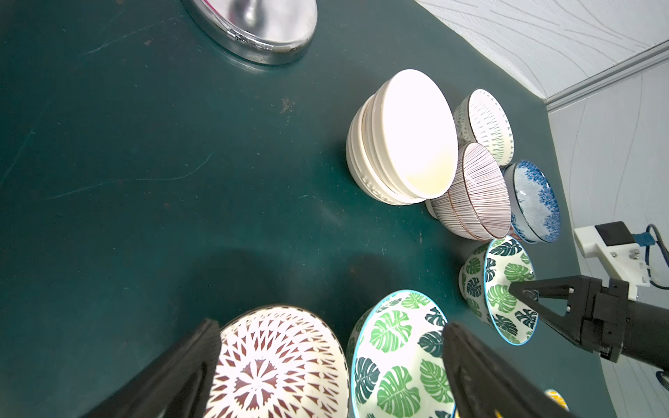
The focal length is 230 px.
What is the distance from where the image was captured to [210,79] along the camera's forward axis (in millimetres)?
218

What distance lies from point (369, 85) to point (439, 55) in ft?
0.65

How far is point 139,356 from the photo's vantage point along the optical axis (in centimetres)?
15.9

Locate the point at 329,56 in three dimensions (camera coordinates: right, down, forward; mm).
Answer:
(-3, -172, 292)

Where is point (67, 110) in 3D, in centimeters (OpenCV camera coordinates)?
(-18.8, -6.2, 16.6)

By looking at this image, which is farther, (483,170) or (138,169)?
(483,170)

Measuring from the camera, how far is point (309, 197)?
0.24 metres

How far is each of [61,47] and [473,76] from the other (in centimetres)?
57.1

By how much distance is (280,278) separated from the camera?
0.698ft

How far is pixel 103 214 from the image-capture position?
0.16m

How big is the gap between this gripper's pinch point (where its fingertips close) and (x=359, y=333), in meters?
0.10

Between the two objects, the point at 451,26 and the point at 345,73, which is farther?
the point at 451,26

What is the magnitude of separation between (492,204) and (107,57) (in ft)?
1.38

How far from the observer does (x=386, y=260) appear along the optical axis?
10.73 inches

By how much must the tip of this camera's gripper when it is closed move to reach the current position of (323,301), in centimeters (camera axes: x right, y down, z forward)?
(-0.8, 3.9, 13.3)

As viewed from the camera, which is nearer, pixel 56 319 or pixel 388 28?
pixel 56 319

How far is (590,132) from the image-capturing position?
0.59 m

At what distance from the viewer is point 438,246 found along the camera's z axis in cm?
31.8

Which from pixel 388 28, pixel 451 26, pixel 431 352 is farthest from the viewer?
pixel 451 26

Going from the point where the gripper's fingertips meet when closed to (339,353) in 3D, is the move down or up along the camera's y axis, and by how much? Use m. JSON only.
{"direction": "down", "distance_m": 0.051}

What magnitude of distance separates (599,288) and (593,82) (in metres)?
0.62

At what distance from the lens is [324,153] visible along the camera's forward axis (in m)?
0.26

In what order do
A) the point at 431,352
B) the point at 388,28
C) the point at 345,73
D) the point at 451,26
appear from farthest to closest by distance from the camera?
the point at 451,26 → the point at 388,28 → the point at 345,73 → the point at 431,352

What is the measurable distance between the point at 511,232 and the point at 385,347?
23.1cm

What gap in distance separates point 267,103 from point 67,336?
0.22 m

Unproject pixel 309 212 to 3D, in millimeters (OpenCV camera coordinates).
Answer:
(-22, 8, 239)

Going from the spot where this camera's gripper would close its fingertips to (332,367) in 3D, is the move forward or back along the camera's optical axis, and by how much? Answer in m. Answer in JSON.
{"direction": "forward", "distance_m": 0.078}
